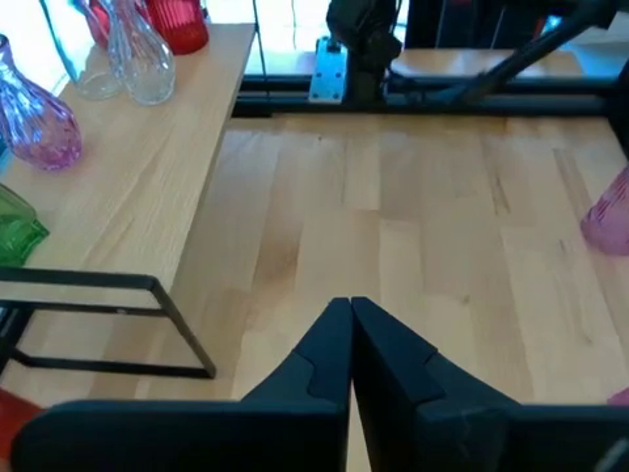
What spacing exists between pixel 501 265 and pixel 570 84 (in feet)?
1.16

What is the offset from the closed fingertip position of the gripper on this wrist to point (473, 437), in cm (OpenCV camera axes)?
(0.8, 0.1, -6.6)

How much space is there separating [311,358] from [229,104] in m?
0.40

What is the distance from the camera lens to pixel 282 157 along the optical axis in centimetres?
59.2

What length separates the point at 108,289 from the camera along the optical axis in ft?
0.95

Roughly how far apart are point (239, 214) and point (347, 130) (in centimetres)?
21.0

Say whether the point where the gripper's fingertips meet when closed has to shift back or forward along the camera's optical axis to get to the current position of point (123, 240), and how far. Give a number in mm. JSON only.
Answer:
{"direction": "forward", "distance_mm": 220}

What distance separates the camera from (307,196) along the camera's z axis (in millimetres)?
549

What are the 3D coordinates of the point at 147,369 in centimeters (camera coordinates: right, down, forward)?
(-16.6, 13.2, 41.5)

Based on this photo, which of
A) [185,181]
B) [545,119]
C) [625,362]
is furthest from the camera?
[545,119]

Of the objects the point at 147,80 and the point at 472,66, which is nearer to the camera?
the point at 147,80

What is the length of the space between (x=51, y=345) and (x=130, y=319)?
0.08 m

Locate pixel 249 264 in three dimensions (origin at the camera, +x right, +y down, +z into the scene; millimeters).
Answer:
(-75, 33, 489)

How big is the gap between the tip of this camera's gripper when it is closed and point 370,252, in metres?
0.39

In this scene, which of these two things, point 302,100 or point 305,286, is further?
point 302,100

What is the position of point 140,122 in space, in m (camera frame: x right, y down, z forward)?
(-0.173, -0.113, 0.418)

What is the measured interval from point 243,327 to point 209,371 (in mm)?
60

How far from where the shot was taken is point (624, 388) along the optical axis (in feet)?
1.28

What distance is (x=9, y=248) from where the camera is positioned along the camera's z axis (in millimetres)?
312

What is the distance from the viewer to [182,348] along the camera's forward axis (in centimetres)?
43.0

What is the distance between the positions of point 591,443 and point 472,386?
1.09 inches

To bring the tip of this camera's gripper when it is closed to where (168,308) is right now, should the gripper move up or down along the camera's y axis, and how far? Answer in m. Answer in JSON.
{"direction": "down", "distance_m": 0.031}

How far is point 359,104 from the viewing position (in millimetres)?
631

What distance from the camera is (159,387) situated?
40.5 centimetres

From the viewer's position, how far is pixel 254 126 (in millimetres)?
635

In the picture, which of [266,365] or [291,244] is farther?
[291,244]

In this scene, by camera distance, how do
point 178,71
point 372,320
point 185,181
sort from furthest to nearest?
1. point 178,71
2. point 185,181
3. point 372,320
